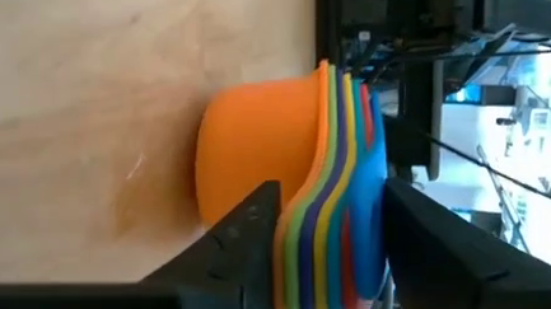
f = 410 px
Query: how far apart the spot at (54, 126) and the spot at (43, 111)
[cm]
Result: 0.4 centimeters
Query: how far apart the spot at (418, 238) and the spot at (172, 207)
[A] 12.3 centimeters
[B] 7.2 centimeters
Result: B
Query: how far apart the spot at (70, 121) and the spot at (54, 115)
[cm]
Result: 0.4 centimeters
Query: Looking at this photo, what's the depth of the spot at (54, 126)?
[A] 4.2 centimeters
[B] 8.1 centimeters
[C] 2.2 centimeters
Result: B
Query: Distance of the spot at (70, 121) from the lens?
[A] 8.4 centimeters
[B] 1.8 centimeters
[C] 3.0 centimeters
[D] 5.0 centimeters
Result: A
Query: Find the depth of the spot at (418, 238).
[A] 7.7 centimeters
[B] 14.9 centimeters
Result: A
